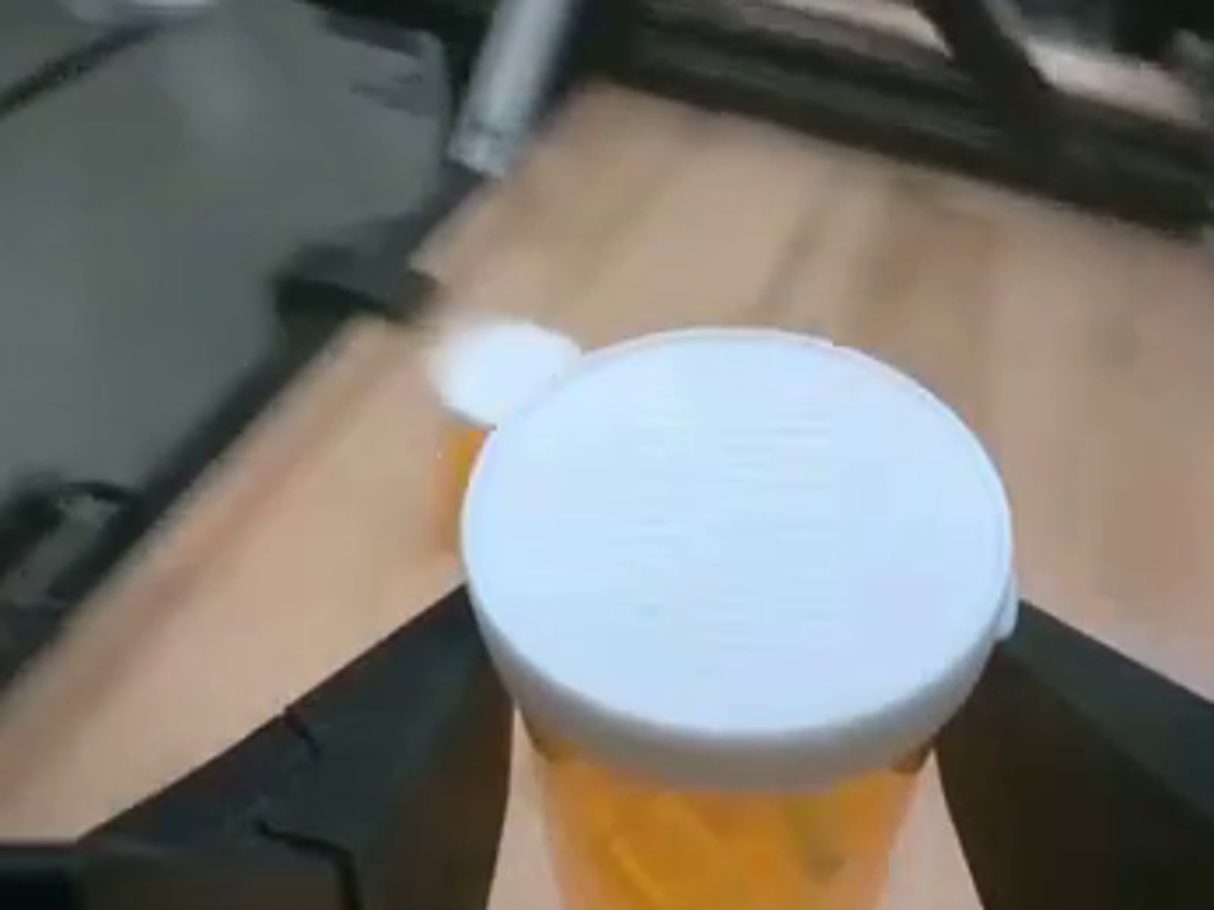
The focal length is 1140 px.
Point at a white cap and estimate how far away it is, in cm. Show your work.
Pixel: (736, 523)
Opposite edges: (467, 558), (1009, 558)
Span in the image = 1009 − 467 = 542 px
Physical span ≈ 4.1 cm
Distance from the camera = focal length × physical span / span in the image = 1140 × 4.1 / 542 = 8.6 cm
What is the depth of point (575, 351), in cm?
32.3
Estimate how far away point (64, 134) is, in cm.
199.9
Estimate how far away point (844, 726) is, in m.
0.08
